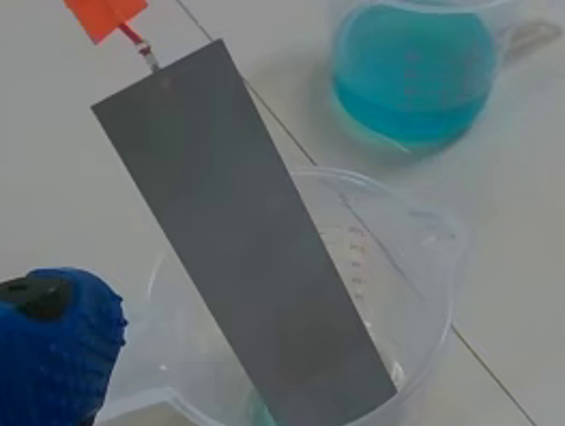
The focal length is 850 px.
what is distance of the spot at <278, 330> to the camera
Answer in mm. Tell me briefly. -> Approximately 294mm.
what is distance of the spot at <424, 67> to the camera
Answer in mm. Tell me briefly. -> Approximately 366mm.
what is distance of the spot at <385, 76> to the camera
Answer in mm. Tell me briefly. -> Approximately 372mm.
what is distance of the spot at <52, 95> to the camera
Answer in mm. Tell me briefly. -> Approximately 425mm.
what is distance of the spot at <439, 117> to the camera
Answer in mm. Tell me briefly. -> Approximately 385mm.
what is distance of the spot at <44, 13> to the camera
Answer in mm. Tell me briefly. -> Approximately 459mm.
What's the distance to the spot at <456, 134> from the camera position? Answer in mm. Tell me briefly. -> 397mm from the camera.
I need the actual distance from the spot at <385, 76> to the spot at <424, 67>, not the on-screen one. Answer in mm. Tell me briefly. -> Somewhere around 17mm.
